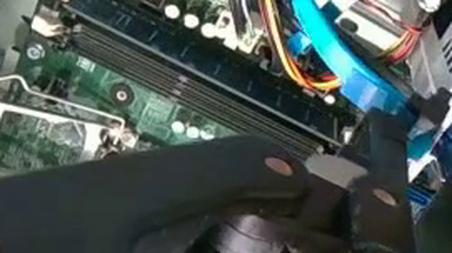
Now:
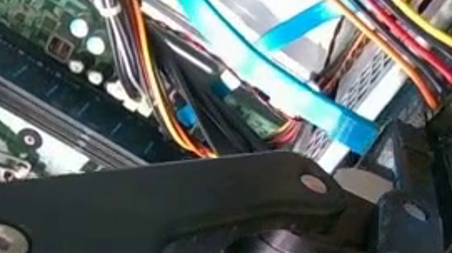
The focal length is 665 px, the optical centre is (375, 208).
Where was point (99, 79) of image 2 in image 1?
[195, 21]
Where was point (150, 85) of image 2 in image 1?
[267, 11]
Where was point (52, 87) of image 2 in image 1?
[152, 33]
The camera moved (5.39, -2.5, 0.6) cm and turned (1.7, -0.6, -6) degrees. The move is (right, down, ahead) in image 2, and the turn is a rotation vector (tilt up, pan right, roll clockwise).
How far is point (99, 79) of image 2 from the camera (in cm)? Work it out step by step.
Same point in image 1: (195, 21)
Lens distortion: small
Without the rotation = (195, 21) rotated by (-1.7, 0.6, 6) degrees = (223, 25)
Disparity in x = 223 − 99 = 124 px
Pixels from centre = 223 − 375 = -152 px
Depth = (focal length × move right − pixels from centre × move ahead) / disparity = (665 × 5.39 − (-152) × 0.6) / 124 = (3584.35 − (-91.2)) / 124 = 3675.55 / 124 = 29.6 cm
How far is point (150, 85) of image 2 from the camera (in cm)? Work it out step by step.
Same point in image 1: (267, 11)
Lens distortion: small
Without the rotation = (267, 11) rotated by (-1.7, 0.6, 6) degrees = (295, 23)
Disparity in x = 295 − 150 = 145 px
Pixels from centre = 295 − 375 = -80 px
Depth = (focal length × move right − pixels from centre × move ahead) / disparity = (665 × 5.39 − (-80) × 0.6) / 145 = (3584.35 − (-48)) / 145 = 3632.35 / 145 = 25.1 cm
